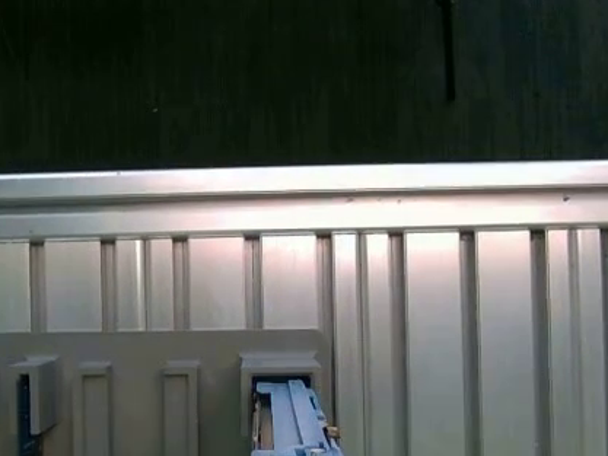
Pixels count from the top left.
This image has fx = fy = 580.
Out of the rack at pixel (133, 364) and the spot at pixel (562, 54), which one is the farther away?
the spot at pixel (562, 54)
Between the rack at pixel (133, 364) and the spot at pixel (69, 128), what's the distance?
941 mm
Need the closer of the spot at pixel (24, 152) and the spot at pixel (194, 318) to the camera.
the spot at pixel (194, 318)
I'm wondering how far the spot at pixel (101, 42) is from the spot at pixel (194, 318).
986 mm
